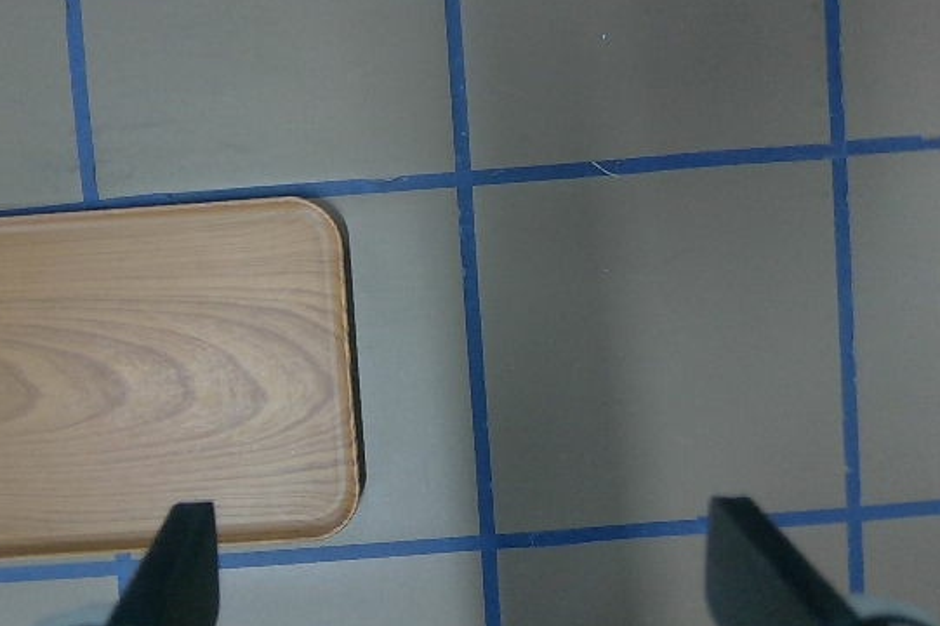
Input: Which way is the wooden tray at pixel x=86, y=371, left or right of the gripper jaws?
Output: The wooden tray at pixel x=86, y=371? left.
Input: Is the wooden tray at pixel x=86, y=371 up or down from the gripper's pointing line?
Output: Move down.
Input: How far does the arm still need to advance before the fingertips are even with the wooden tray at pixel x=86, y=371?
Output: Close to 362 mm.
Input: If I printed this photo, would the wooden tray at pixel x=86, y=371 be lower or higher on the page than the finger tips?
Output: In the photo, the wooden tray at pixel x=86, y=371 appears higher than the finger tips.
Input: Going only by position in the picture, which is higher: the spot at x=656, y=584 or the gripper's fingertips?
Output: In the picture, the gripper's fingertips appear higher than the spot at x=656, y=584.
